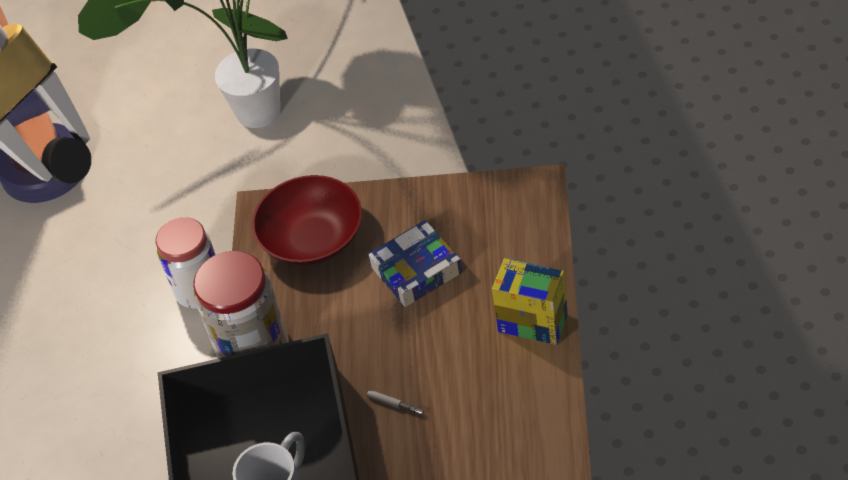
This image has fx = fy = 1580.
Q: Find the distance between the jar @ x=183, y=255 and the mug @ x=271, y=460. [m]
A: ~0.29 m
Q: I need the width of the cylinder. [m]
A: ~0.05 m
